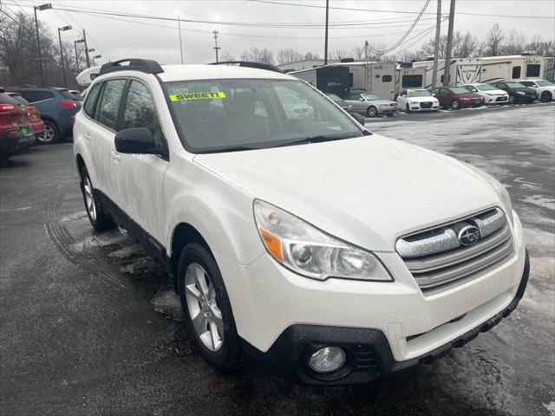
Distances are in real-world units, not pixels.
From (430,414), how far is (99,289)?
2.76 meters

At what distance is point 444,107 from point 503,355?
28676 mm

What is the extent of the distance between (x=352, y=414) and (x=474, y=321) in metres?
0.79

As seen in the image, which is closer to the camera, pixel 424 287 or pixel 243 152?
pixel 424 287

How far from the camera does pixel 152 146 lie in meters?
2.92

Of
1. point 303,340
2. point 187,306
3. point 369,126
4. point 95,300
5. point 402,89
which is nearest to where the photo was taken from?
point 303,340

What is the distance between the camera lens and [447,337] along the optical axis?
2137 mm

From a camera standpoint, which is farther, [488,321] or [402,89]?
[402,89]

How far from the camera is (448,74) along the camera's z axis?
32469mm

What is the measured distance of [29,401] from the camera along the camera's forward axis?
2.48 meters

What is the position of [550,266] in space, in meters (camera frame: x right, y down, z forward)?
(2.50, 0.54, 4.15)

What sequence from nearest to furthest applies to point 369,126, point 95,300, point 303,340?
point 303,340
point 95,300
point 369,126

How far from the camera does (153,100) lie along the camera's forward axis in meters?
3.22

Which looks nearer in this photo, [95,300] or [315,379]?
[315,379]

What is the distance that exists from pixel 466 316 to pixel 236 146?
5.53 feet

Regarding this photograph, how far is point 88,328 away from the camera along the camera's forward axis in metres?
3.23

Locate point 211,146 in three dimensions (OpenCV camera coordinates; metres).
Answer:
(-0.43, -0.40, 2.92)

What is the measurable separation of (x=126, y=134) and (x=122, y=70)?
4.68 ft

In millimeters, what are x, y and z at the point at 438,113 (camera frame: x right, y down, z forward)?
(9312, -5497, 26250)

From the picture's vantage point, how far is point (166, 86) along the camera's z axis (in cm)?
325

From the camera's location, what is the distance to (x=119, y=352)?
2922 millimetres

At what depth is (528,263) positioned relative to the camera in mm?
2697

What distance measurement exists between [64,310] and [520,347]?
326 cm
